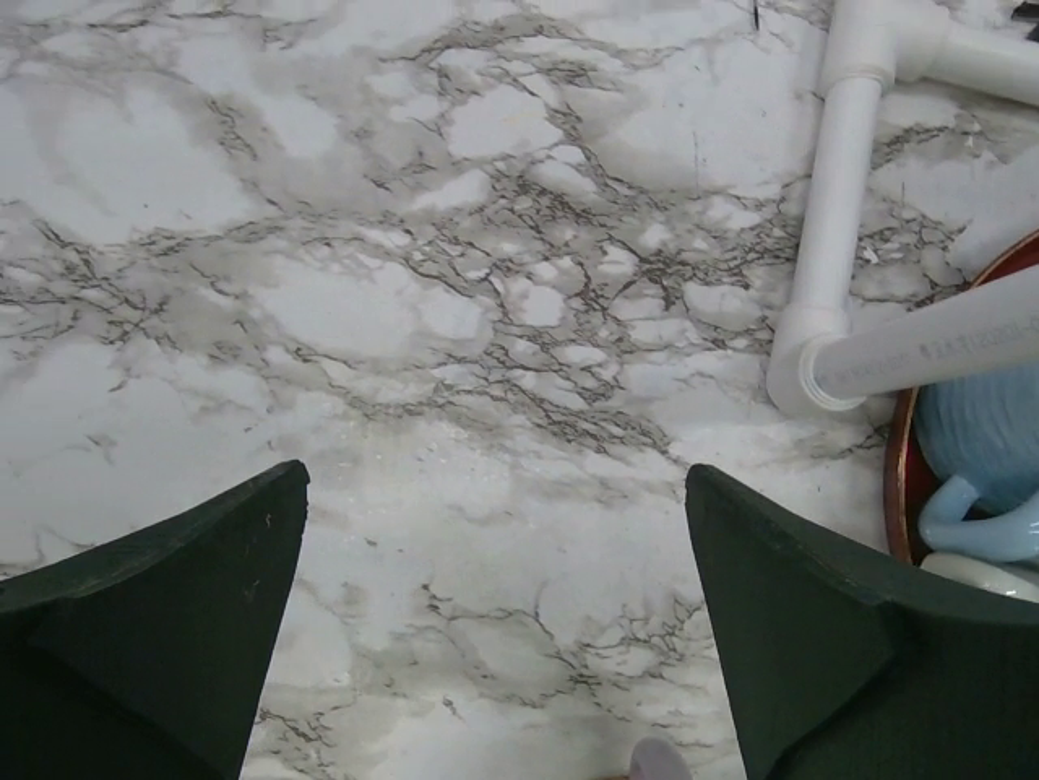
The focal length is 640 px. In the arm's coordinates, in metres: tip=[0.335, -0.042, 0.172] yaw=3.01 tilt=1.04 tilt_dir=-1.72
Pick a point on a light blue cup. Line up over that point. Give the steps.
Light blue cup: at (976, 423)
Where the gripper would land: (499, 492)
Offset right in the image ≈ 0.205 m
Offset up in the image ≈ 0.028 m
Image right, in the arm's axes = (cos(yaw), sin(yaw)) = (cos(3.01), sin(3.01)) = (-0.991, 0.131)
Image up, in the arm's axes = (-sin(yaw), cos(yaw)) = (-0.131, -0.991)
Move = offset right × image right + offset up × image up = 0.205 × (-0.991, 0.131) + 0.028 × (-0.131, -0.991) = (-0.207, -0.001) m
Target = tip + move = (0.335, -0.042) + (-0.207, -0.001) = (0.128, -0.043) m
Length of the move = √((-0.207)² + (-0.001)²) = 0.207 m
Lined up before the move (within 0.02 m)? 0.207 ≥ 0.02, so no
